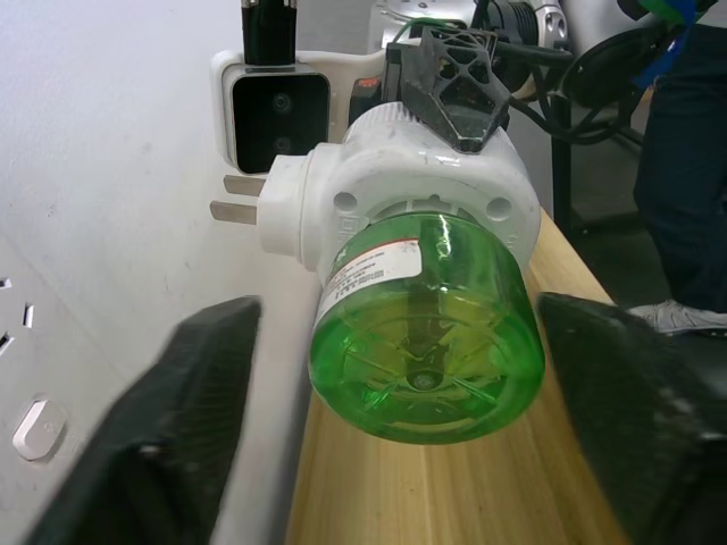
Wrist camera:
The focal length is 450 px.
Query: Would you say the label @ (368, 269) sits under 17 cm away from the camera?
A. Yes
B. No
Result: A
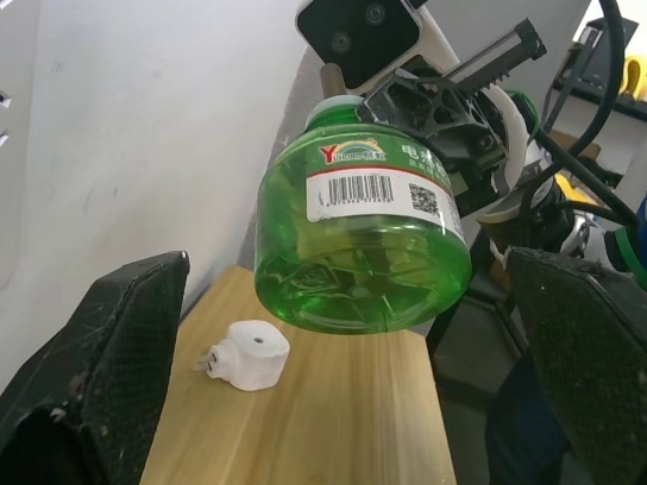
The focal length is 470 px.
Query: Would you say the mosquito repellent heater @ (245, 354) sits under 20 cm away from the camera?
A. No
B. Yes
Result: A
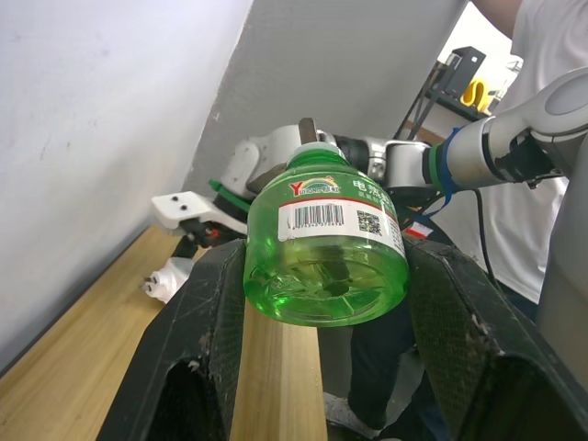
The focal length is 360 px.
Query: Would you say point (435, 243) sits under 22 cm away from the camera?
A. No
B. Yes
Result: B
